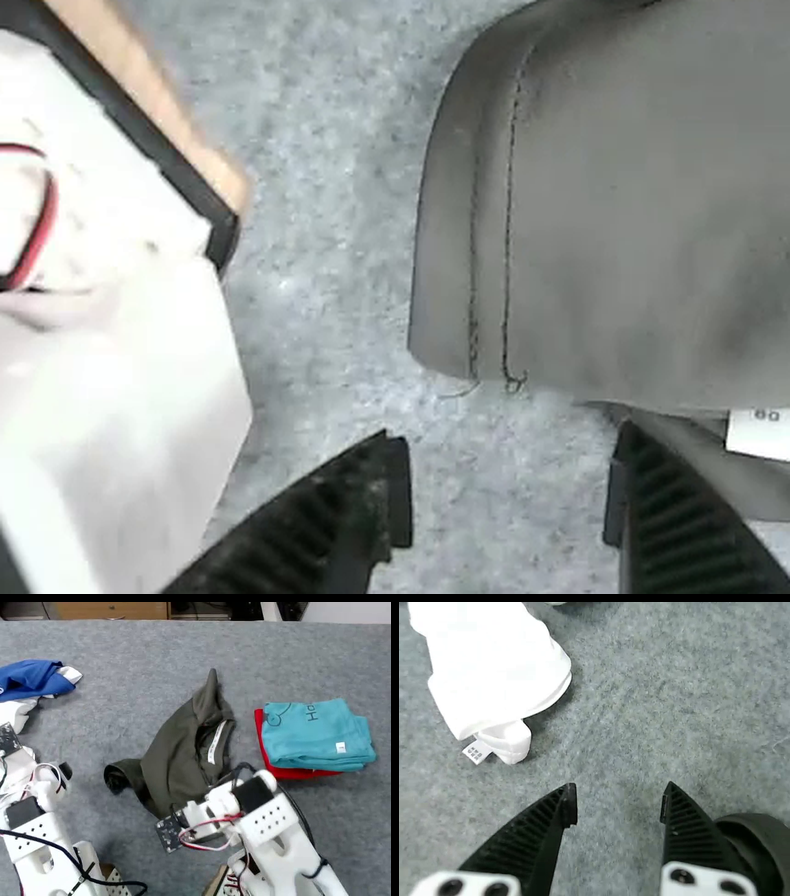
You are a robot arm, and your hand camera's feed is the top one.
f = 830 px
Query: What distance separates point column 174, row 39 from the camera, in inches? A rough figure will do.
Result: ~7 inches
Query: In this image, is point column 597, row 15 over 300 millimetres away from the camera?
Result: no
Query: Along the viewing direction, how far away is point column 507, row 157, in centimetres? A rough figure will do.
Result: ~18 centimetres
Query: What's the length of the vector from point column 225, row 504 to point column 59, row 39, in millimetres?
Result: ~116 millimetres
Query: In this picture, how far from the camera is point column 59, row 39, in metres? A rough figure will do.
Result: ~0.17 metres
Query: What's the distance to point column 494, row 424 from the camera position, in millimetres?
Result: ~205 millimetres
